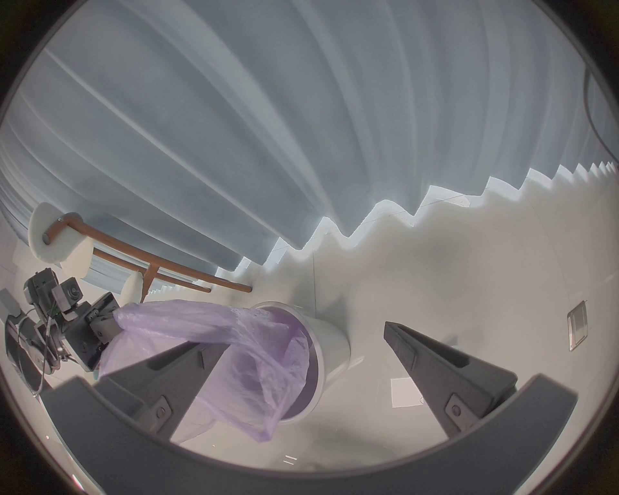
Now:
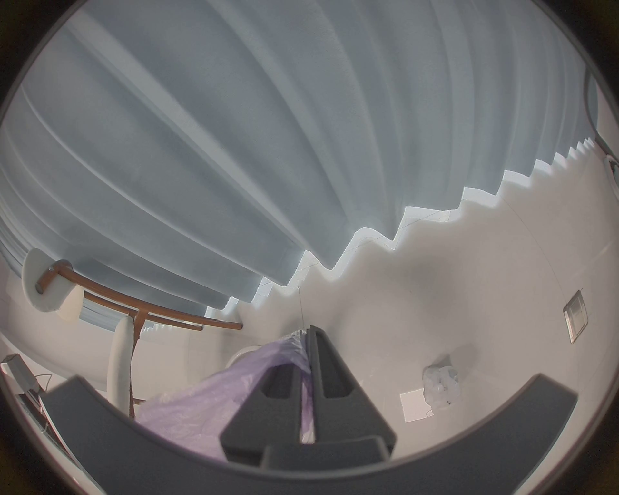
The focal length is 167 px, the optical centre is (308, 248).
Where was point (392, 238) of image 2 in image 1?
[413, 214]
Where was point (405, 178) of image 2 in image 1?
[434, 155]
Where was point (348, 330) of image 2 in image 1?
[358, 299]
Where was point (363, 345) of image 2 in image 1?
[372, 316]
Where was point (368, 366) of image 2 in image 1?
[375, 337]
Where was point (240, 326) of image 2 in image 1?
[249, 289]
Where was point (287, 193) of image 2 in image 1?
[317, 150]
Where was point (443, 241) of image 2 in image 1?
[462, 225]
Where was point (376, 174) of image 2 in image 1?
[408, 144]
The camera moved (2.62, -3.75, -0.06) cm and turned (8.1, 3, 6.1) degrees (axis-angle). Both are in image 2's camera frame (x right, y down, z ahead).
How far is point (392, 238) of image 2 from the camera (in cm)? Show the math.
In image 1: (413, 214)
Lens distortion: too large to triangulate
Estimated depth ~ 47.5 cm
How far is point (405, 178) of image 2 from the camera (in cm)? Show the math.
In image 1: (434, 155)
Lens distortion: too large to triangulate
Estimated depth ~ 39.2 cm
